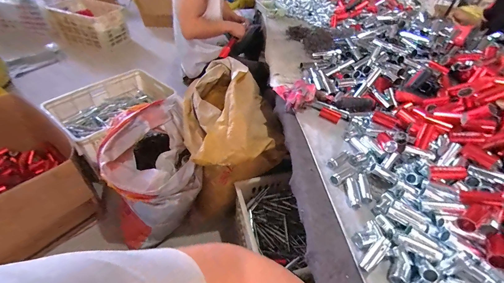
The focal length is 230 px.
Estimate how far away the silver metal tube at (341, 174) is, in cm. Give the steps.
Edge pixels: (331, 183), (354, 167)
Physical size ≈ 6.8 cm
Size in the image = √((354 - 331)² + (183 - 167)²) = 28 px
Depth = focal length × physical size / size in the image = 230 × 6.8 / 28 = 55.9 cm
